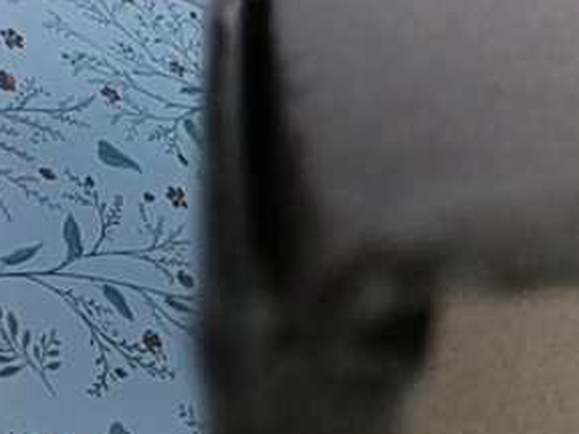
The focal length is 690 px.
point (9, 386) z distance from camera:
0.266 m
est. distance point (154, 402) to point (9, 386):
0.077 m
camera distance point (118, 107) minus point (132, 350):
0.100 m
camera range to point (79, 374):
0.297 m
